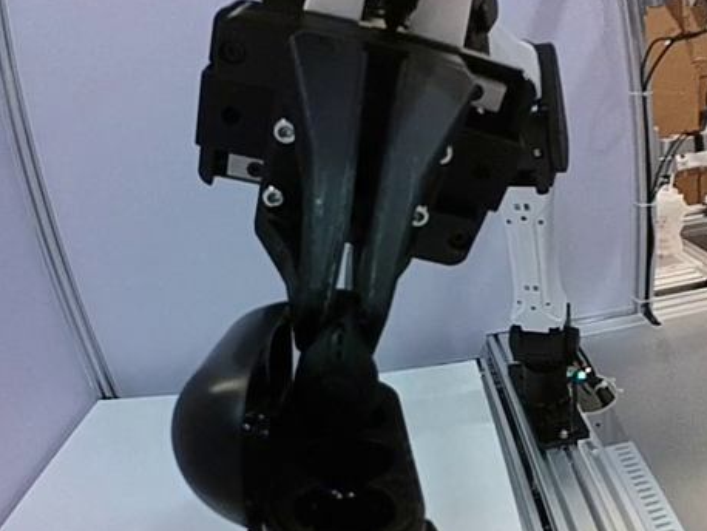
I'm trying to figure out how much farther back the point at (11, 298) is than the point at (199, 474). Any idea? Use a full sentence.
Depth-wise, the point at (11, 298) exceeds the point at (199, 474) by 65.3 cm.
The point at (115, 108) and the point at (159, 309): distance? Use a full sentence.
The point at (115, 108) and the point at (159, 309) sit about 35.8 cm from each other.
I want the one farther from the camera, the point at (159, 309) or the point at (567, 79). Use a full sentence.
In terms of distance to the camera, between the point at (159, 309) and the point at (567, 79) the larger belongs to the point at (159, 309).
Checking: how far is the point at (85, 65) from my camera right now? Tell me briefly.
The depth of the point at (85, 65) is 75.5 cm.
